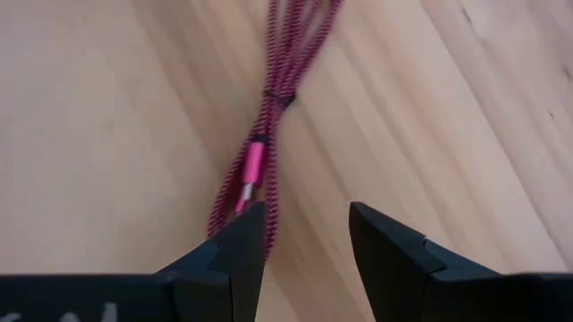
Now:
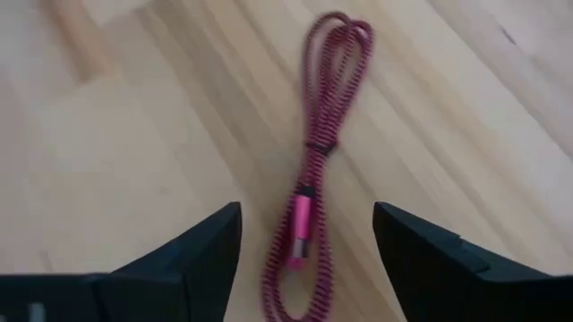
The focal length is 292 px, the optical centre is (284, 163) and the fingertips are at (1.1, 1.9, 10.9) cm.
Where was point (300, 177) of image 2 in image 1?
[255, 124]
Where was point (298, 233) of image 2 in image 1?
[248, 177]
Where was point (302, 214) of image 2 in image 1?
[253, 160]
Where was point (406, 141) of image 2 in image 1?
[361, 101]
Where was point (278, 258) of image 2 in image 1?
[228, 197]
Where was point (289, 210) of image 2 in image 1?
[241, 156]
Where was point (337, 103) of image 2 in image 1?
[300, 55]
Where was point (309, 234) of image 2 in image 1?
[259, 180]
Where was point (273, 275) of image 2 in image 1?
[221, 210]
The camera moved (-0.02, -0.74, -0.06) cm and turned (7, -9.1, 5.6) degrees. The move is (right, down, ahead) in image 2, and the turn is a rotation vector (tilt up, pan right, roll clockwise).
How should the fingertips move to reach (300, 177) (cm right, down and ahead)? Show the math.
In image 1: (255, 124)
Lens distortion: small
Without the rotation = (255, 124) rotated by (-7, 9.1, -5.6) degrees = (300, 161)
Disparity in y = 161 - 177 = -16 px
Pixels from centre = 161 - 163 = -2 px
Depth = (focal length · move down - pixels from centre · move ahead) / disparity = (292 · (-0.74) - (-2) · (-0.06)) / (-16) = (-216.08 - 0.12) / (-16) = -216.2 / (-16) = 13.5 cm
Right of the camera = (x - centre x) · depth / focal length = (300 - 284) · 13.5 / 292 = 0.7 cm
Down from the camera = (y - centre y) · depth / focal length = (177 - 163) · 13.5 / 292 = 0.6 cm
From the fingertips = (right, down, depth) - fingertips = (0.7, 0.6, 13.5) - (1.1, 1.9, 10.9) = (-0.4, -1.3, 2.6) cm
Between the fingers? no
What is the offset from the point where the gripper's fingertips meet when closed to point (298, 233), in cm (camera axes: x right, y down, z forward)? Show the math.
In image 1: (248, 177)
Lens distortion: small
Without the rotation = (248, 177) rotated by (-7, 9.1, -5.6) degrees = (298, 214)
Disparity in y = 214 - 233 = -19 px
Pixels from centre = 214 - 163 = 51 px
Depth = (focal length · move down - pixels from centre · move ahead) / disparity = (292 · (-0.74) - 51 · (-0.06)) / (-19) = (-216.08 - (-3.06)) / (-19) = -213.02 / (-19) = 11.2 cm
Right of the camera = (x - centre x) · depth / focal length = (298 - 284) · 11.2 / 292 = 0.5 cm
Down from the camera = (y - centre y) · depth / focal length = (233 - 163) · 11.2 / 292 = 2.7 cm
From the fingertips = (right, down, depth) - fingertips = (0.5, 2.7, 11.2) - (1.1, 1.9, 10.9) = (-0.6, 0.8, 0.3) cm
Between the fingers? yes
